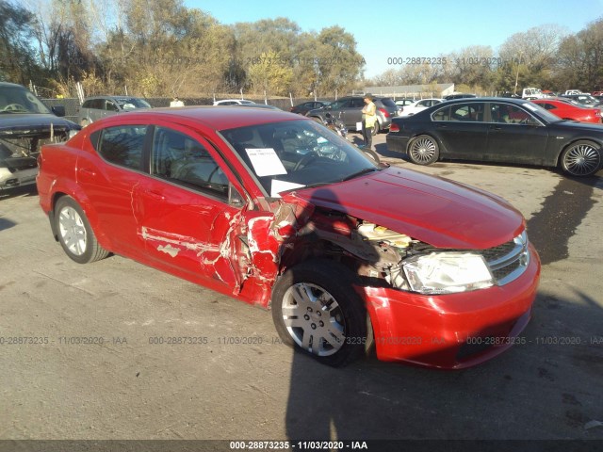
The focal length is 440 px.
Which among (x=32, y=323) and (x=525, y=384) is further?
(x=32, y=323)

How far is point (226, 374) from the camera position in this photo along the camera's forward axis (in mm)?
2877

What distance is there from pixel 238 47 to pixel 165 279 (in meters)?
57.7

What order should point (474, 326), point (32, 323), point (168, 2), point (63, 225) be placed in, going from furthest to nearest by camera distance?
1. point (168, 2)
2. point (63, 225)
3. point (32, 323)
4. point (474, 326)

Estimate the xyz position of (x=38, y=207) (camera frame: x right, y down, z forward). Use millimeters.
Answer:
(-4282, -299, 7129)

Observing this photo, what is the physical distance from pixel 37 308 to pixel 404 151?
29.0 ft

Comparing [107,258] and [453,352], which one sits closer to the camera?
[453,352]

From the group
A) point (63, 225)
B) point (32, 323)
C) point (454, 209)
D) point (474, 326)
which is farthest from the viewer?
point (63, 225)

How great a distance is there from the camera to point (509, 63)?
221 feet

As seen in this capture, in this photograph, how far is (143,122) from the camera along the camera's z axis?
12.6 feet

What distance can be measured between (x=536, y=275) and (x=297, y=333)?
1672 mm

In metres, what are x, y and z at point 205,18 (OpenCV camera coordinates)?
(-9.16, -19.90, 42.00)

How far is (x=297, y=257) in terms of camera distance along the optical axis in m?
2.99

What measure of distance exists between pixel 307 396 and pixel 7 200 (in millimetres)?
7467

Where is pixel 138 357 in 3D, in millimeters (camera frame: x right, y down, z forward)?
(-1140, 922, 3074)

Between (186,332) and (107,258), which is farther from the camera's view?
(107,258)

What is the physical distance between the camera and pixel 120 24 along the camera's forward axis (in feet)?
115

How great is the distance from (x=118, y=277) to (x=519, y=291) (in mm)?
3579

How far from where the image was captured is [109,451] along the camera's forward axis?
2.26 metres

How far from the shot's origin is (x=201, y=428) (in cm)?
241

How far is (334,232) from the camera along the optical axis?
283cm

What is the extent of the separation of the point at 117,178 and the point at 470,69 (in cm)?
8482

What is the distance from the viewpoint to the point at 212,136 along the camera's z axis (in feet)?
11.1
